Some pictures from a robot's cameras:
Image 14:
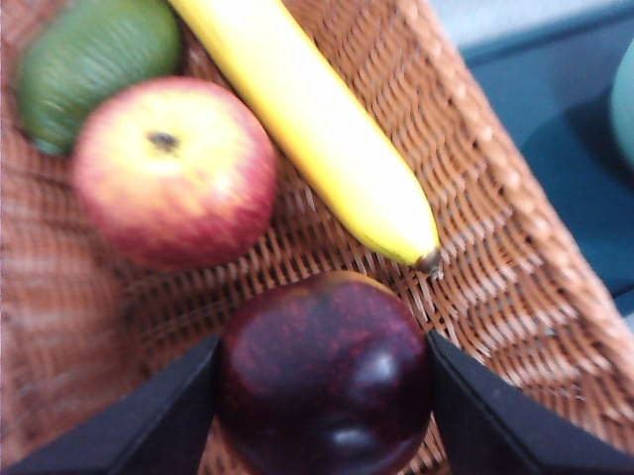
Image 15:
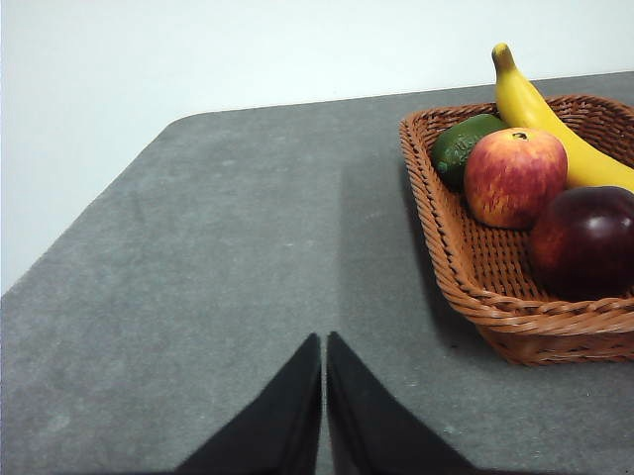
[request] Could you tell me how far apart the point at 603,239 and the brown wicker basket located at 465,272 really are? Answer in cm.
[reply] 8.0 centimetres
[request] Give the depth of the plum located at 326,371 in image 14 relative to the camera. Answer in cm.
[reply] 9.9 centimetres
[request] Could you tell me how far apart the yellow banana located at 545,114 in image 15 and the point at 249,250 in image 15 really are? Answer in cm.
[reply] 27.0 centimetres
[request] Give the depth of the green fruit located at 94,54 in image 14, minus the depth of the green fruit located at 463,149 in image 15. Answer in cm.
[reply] -19.3 centimetres
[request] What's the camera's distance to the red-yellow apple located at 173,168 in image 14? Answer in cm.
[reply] 14.4 centimetres
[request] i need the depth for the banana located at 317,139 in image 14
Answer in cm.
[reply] 18.2 centimetres
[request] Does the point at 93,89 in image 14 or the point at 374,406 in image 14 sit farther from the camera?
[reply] the point at 93,89 in image 14
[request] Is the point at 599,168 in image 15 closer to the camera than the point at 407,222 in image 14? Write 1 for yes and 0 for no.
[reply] 0
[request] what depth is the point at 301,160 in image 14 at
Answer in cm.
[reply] 18.8 centimetres
